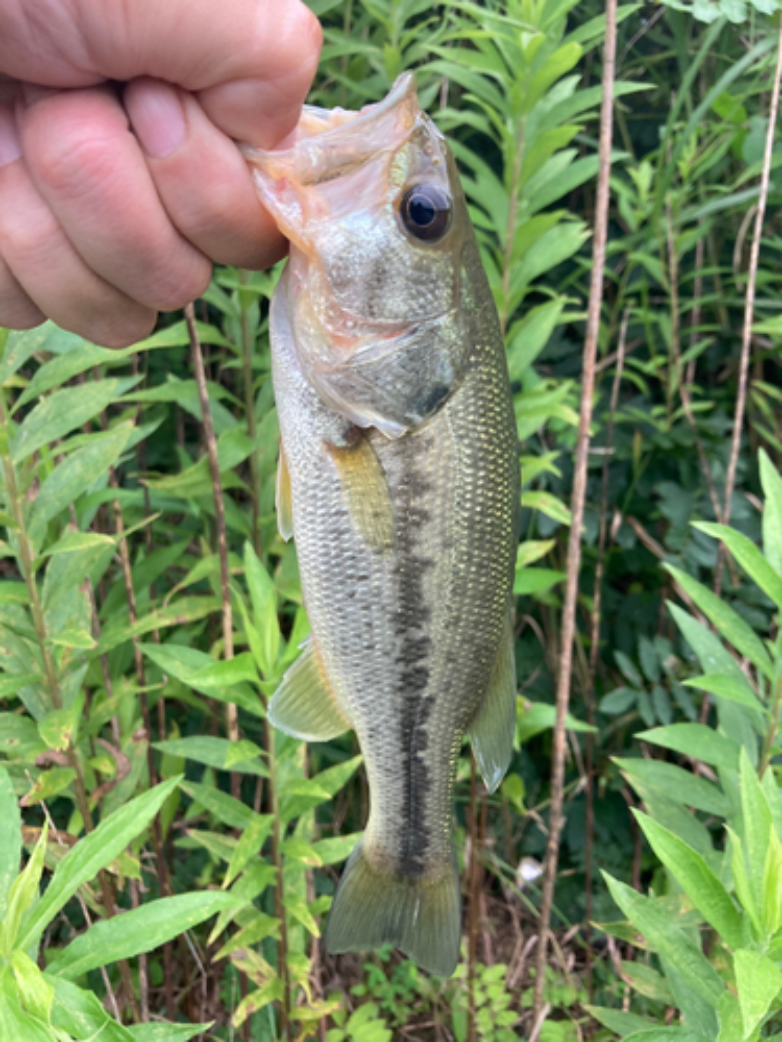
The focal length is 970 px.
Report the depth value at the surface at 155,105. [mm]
297
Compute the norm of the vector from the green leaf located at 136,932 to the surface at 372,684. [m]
0.12
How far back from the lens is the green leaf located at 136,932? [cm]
32
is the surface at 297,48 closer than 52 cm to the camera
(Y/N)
Y
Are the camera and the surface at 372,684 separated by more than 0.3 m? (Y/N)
Y
